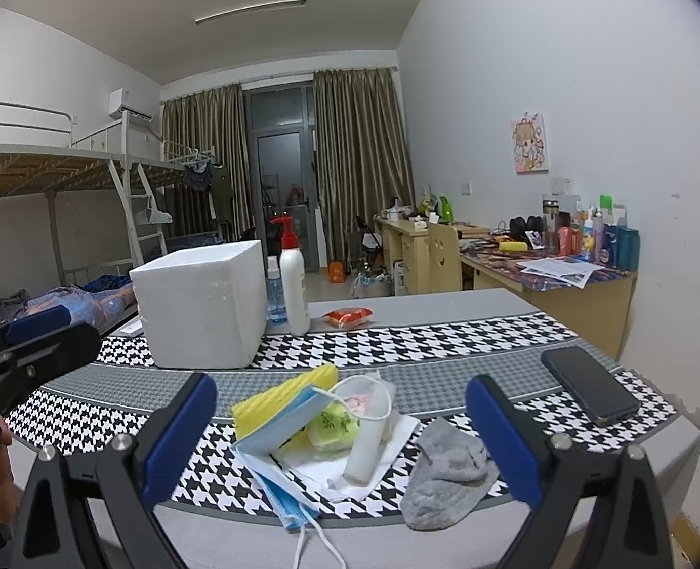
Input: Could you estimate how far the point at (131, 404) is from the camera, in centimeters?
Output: 31.4 centimeters from the camera.
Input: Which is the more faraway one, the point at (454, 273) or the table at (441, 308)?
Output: The farther one is the point at (454, 273).
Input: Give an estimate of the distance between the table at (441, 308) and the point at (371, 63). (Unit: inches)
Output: Straight line: 162.7 inches.
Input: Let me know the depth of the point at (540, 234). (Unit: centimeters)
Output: I'd estimate 118.7 centimeters.
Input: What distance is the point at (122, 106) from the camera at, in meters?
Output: The camera is 2.318 meters from the point at (122, 106).
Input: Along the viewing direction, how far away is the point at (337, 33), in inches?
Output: The depth is 113.5 inches.
